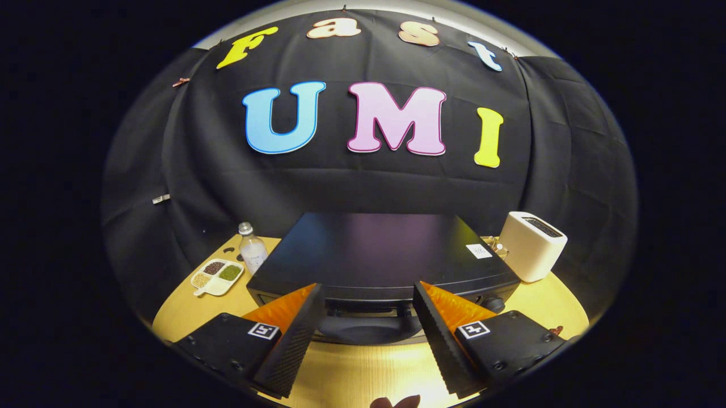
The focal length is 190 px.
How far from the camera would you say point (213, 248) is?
2.075 ft

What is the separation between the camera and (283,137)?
1.809 ft

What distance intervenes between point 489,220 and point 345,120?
0.778 metres

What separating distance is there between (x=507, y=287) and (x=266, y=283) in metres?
0.268

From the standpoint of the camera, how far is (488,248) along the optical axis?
22.3cm

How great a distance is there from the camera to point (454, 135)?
589 mm

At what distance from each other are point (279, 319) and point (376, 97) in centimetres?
68.4

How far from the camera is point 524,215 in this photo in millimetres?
412

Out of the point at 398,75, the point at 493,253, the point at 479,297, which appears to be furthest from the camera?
the point at 398,75

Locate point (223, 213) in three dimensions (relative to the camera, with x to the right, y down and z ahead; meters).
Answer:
(-0.620, 0.011, 0.619)

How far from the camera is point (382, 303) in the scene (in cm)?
15.1

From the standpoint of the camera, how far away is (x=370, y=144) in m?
0.588

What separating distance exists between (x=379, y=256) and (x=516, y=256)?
46.4cm

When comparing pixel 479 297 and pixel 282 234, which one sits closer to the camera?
pixel 479 297

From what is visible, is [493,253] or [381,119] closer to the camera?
[493,253]

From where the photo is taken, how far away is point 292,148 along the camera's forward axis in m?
0.570

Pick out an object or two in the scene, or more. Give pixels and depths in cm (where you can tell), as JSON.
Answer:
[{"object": "matt cream toaster", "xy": [532, 245]}, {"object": "black toaster oven", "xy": [374, 250], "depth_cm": 23.1}, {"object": "pale wood-grain table", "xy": [351, 368]}]

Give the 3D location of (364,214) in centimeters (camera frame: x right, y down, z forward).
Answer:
(-0.7, 0.6, 33.9)
